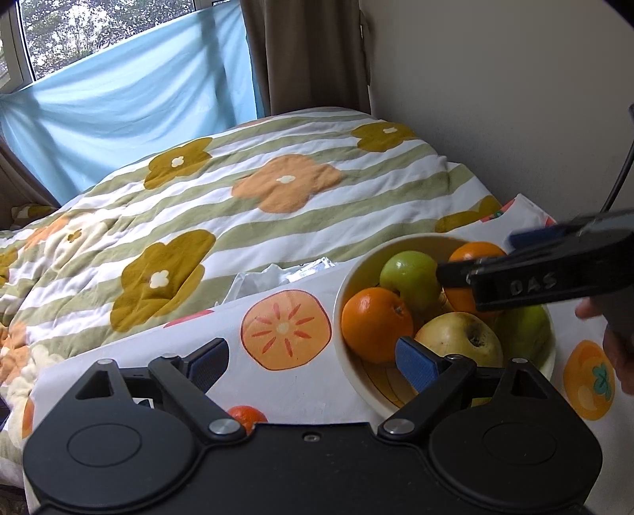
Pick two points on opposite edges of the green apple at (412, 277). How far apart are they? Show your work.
Actual size ≈ 5.4 cm
Edges: (390, 258), (438, 300)
Size in the image = √((438 − 390)² + (300 − 258)²) = 64 px
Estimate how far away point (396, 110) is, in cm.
111.6
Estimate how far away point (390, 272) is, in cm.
23.9
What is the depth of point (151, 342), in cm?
27.3
